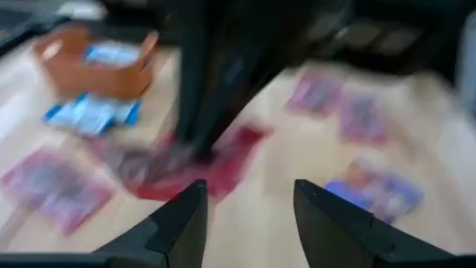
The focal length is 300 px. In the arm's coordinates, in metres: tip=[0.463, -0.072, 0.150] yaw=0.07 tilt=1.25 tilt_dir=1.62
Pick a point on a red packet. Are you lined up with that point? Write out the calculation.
Red packet: pixel (52, 188)
Where the gripper would land if lowered straight down: below the image
Offset right in the image ≈ -0.173 m
Offset up in the image ≈ 0.125 m
Image right, in the arm's axes = (cos(yaw), sin(yaw)) = (cos(0.07), sin(0.07)) = (0.998, 0.070)
Image up, in the arm's axes = (-sin(yaw), cos(yaw)) = (-0.070, 0.998)
Move = offset right · image right + offset up · image up = -0.173 · (0.998, 0.070) + 0.125 · (-0.070, 0.998) = (-0.181, 0.113) m
New position = tip + move = (0.463, -0.072) + (-0.181, 0.113) = (0.282, 0.041) m
Distance to move = √((-0.181)² + 0.113²) = 0.213 m
Lined up (within 0.02 m)? 0.213 ≥ 0.02, so no
